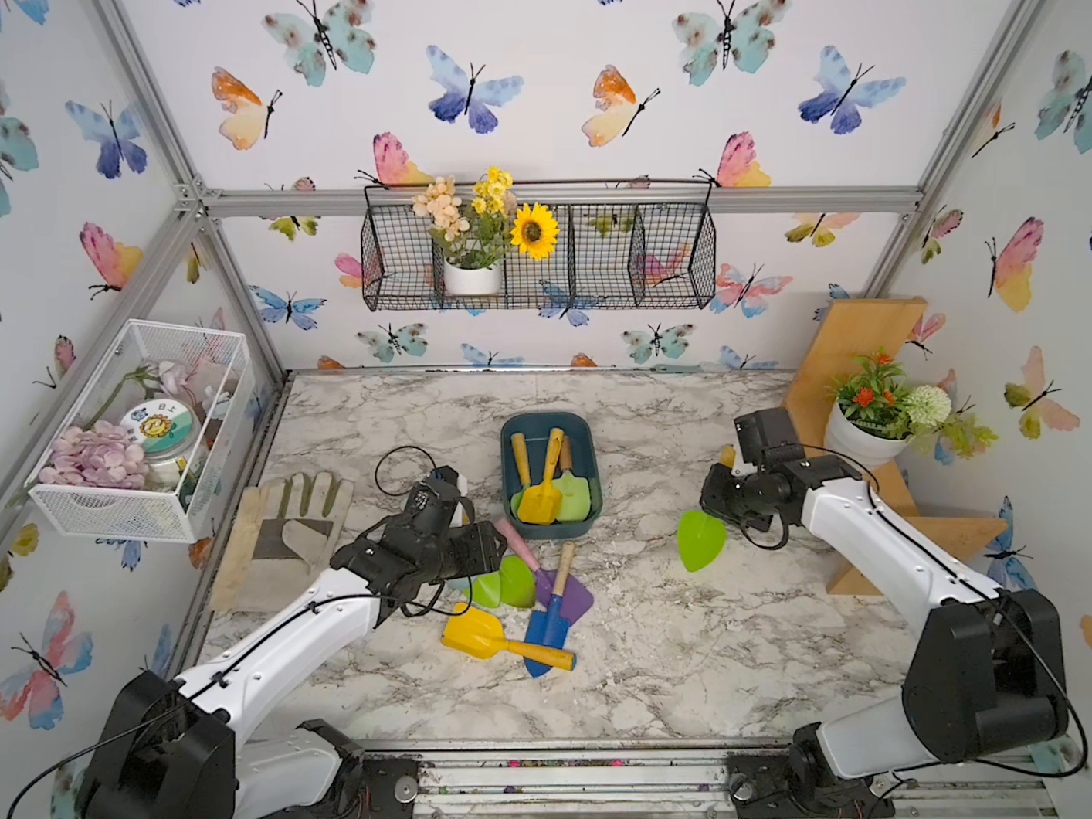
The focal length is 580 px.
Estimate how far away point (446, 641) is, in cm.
86.4
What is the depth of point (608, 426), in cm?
115.3
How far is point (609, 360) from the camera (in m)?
1.261
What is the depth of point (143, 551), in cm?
85.9
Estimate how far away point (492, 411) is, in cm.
117.2
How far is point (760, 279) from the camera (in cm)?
110.5
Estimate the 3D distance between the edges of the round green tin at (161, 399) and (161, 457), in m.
0.074
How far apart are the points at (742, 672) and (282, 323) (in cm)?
103.6
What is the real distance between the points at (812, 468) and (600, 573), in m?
0.420
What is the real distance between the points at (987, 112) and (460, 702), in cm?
112.9
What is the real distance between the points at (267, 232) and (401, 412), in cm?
40.0
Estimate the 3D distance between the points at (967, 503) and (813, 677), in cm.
39.2
